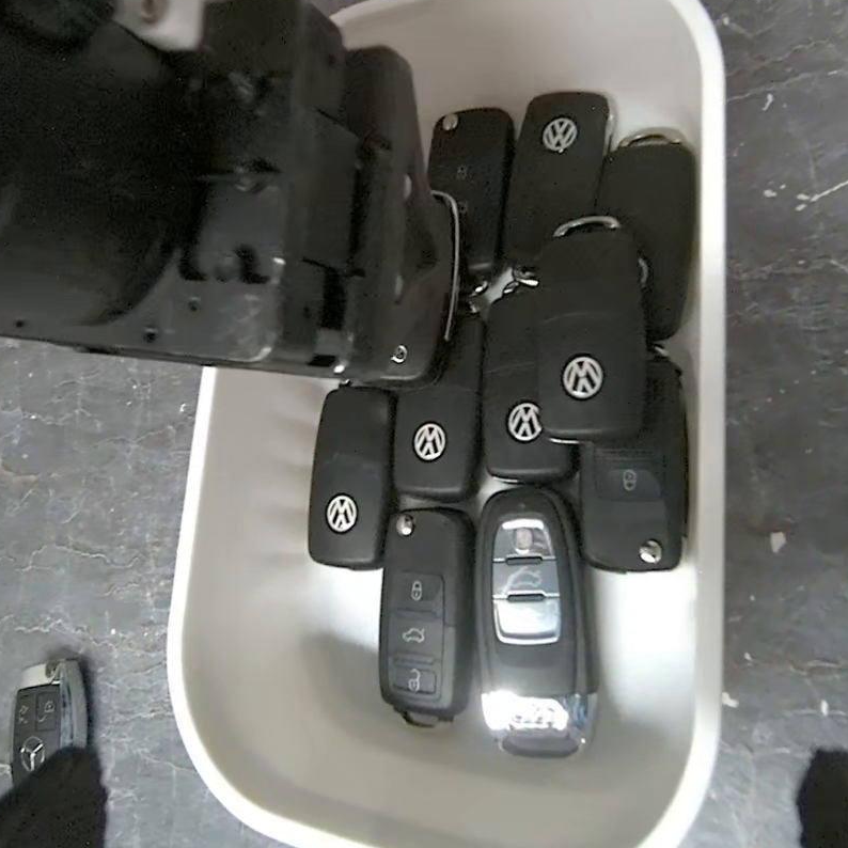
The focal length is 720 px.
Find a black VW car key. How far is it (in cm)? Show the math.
Position in the image: (524, 456)
Edge pixels: (502, 296), (533, 480)
Size in the image = sqrt((533 - 502)^2 + (480 - 296)^2) = 187 px
Physical size ≈ 6.2 cm
Distance = focal length * physical size / size in the image = 720 * 6.2 / 187 = 23.9 cm
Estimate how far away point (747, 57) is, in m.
0.259
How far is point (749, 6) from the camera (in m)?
0.262
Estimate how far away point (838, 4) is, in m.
0.250
